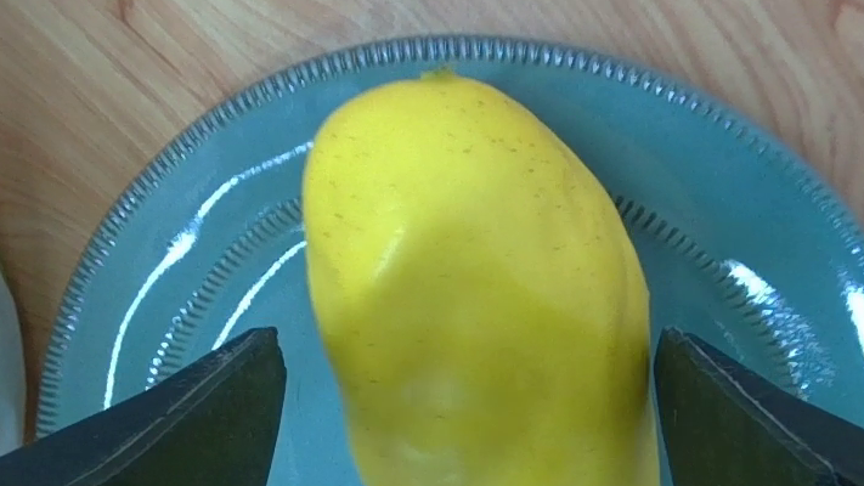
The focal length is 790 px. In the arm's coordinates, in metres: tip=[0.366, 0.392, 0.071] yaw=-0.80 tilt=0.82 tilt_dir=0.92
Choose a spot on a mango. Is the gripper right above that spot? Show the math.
Mango: at (475, 281)
Going straight down, the gripper lands at: (465, 348)
Offset right in the picture ≈ 0.004 m
Offset up in the picture ≈ 0.014 m
Picture right, in the arm's axes = (cos(yaw), sin(yaw)) = (cos(-0.80), sin(-0.80)) = (0.697, -0.717)
Picture up, in the arm's axes = (-sin(yaw), cos(yaw)) = (0.717, 0.697)
Move = offset right · picture right + offset up · picture up = 0.004 · (0.697, -0.717) + 0.014 · (0.717, 0.697) = (0.013, 0.007) m
New position = tip + move = (0.366, 0.392) + (0.013, 0.007) = (0.379, 0.399) m
Length of the move = √(0.013² + 0.007²) = 0.015 m
Lined up (within 0.02 m)? 0.015 < 0.02, so yes
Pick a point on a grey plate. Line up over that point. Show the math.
Grey plate: at (767, 275)
Going straight down, the gripper lands at: (465, 348)
Offset right in the picture ≈ 0.060 m
Offset up in the picture ≈ 0.011 m
Picture right, in the arm's axes = (cos(yaw), sin(yaw)) = (cos(-0.80), sin(-0.80)) = (0.697, -0.717)
Picture up, in the arm's axes = (-sin(yaw), cos(yaw)) = (0.717, 0.697)
Move = offset right · picture right + offset up · picture up = 0.060 · (0.697, -0.717) + 0.011 · (0.717, 0.697) = (0.050, -0.035) m
New position = tip + move = (0.366, 0.392) + (0.050, -0.035) = (0.416, 0.357) m
Length of the move = √(0.050² + (-0.035)²) = 0.061 m
Lined up before moving (within 0.02 m)? 0.061 ≥ 0.02, so no
